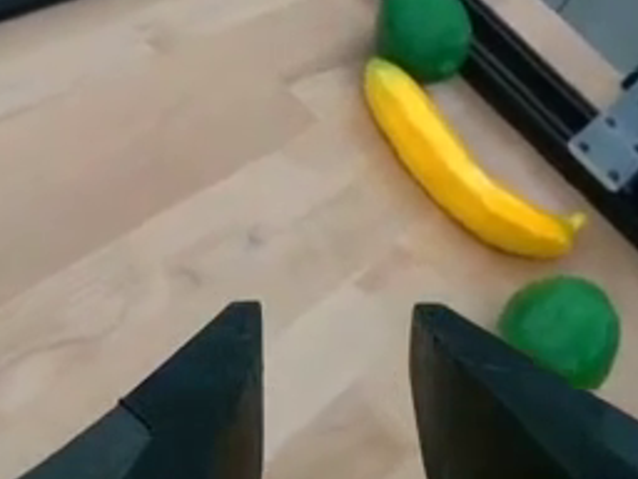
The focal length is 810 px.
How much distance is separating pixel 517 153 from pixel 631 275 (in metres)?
0.120

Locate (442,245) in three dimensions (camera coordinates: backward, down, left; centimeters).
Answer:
(-53.3, 0.4, -7.9)

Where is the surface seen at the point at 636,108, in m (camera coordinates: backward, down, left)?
(-0.684, -0.109, -0.262)

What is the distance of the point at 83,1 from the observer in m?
0.511

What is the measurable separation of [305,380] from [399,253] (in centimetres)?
11.9

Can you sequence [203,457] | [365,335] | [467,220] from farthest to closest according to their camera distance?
[467,220]
[365,335]
[203,457]

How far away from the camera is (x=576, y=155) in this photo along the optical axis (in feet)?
2.026

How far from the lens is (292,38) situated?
1.911 feet

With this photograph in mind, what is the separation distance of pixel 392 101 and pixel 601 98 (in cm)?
25.3

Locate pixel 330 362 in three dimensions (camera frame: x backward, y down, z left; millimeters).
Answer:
(-447, 67, -5)

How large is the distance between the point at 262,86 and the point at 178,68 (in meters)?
0.059

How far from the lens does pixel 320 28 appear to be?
1.972 feet

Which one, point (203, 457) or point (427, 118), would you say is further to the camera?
point (427, 118)

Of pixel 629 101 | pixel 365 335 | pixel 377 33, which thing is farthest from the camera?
pixel 629 101

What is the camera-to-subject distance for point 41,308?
1.277 ft

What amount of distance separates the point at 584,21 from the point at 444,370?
2624 mm

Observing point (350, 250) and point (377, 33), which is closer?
point (350, 250)

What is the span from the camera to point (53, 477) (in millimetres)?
62

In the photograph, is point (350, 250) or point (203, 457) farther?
point (350, 250)

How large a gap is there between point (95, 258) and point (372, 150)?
21.7 cm

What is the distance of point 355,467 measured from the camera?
16.52 inches

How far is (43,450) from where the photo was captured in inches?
13.95

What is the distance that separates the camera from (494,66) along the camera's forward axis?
0.642 meters
